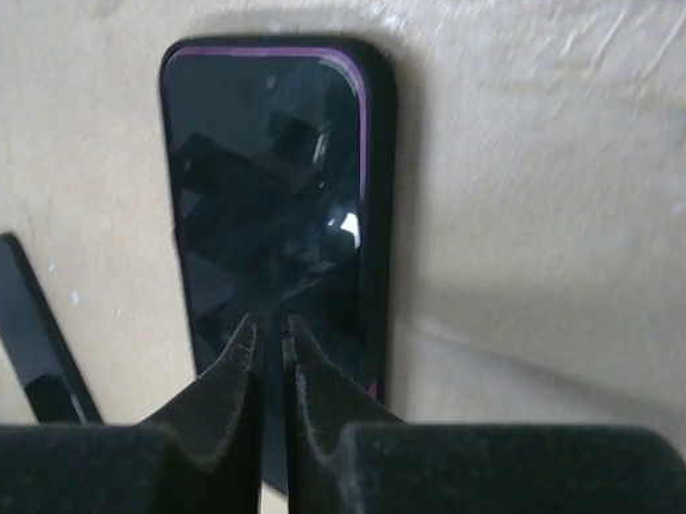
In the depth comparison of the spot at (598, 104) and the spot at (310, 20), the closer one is the spot at (598, 104).
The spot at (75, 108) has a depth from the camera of 8.4 inches.
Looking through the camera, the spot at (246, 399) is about 3.5 inches away.
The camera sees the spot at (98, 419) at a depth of 11.7 inches.
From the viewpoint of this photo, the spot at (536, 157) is 4.8 inches away.
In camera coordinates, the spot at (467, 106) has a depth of 5.0 inches.
